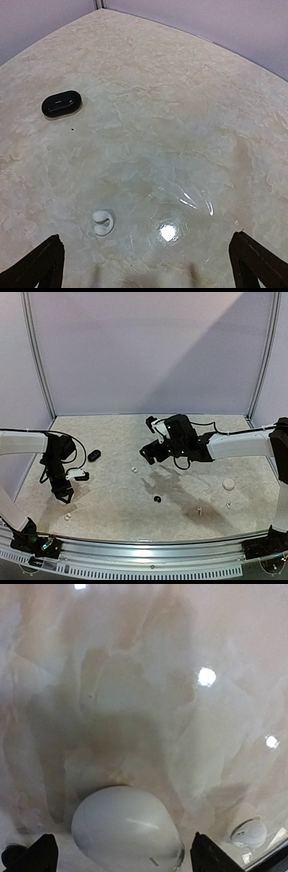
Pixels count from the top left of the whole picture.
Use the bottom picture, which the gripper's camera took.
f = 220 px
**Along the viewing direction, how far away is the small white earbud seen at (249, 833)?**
Around 11.1 cm.

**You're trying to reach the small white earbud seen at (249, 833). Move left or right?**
Right.

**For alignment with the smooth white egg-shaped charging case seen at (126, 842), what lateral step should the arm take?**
Right: 0.1 cm.

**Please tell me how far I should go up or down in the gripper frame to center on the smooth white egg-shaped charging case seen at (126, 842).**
Up: 2.0 cm.

